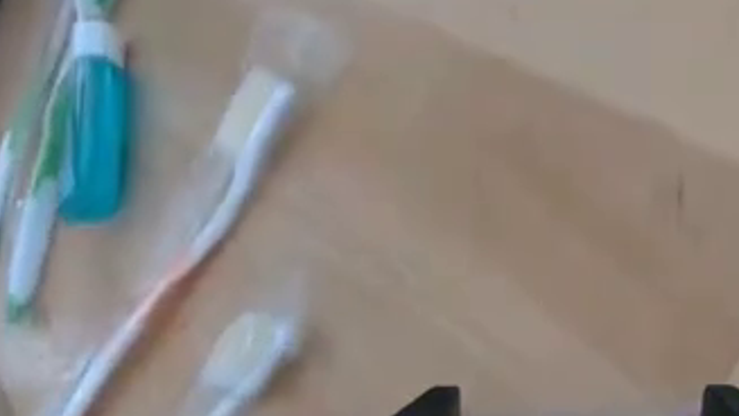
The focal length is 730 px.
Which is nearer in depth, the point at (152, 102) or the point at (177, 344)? The point at (177, 344).
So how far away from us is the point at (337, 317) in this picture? 0.212 m.
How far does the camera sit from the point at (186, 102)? 0.319 m.
